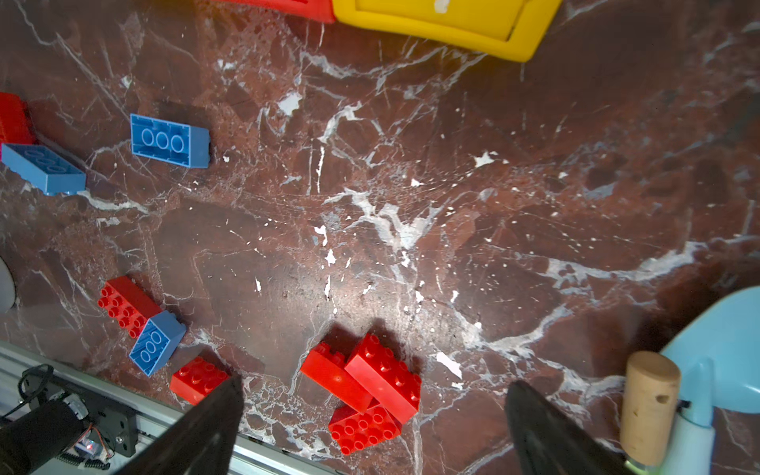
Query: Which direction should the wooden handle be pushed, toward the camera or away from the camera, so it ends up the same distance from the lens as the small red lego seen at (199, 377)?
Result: away from the camera
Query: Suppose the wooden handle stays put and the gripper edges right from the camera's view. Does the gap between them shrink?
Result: yes
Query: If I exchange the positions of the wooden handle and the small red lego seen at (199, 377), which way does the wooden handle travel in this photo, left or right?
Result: left
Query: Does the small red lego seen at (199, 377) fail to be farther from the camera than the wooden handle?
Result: no
